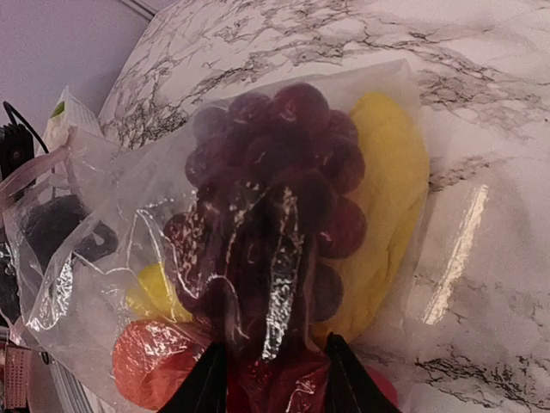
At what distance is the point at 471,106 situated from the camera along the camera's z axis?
0.133 m

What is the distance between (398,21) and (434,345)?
0.213m

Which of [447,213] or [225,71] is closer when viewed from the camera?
[447,213]

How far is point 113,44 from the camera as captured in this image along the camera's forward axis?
0.642 metres

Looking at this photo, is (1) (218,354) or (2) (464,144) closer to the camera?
(1) (218,354)

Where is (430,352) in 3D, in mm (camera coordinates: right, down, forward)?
(78, 71, 115)

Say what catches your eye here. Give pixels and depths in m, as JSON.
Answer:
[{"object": "crinkled zip-top bag", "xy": [275, 284], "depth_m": 0.089}]

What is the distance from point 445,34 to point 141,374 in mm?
253

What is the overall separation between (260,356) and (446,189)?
0.392 ft

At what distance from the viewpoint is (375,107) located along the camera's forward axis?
0.142 meters

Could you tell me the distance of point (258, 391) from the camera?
0.081 meters

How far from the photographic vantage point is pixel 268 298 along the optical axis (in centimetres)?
8.8

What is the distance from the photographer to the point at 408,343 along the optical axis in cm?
12.3

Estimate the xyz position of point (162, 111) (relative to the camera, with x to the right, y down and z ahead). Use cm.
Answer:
(-13.8, -12.1, 36.0)

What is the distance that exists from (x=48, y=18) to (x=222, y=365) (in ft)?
2.780

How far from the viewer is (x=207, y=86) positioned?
306mm

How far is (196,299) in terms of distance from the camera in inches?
3.77

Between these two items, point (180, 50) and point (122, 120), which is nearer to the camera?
point (180, 50)
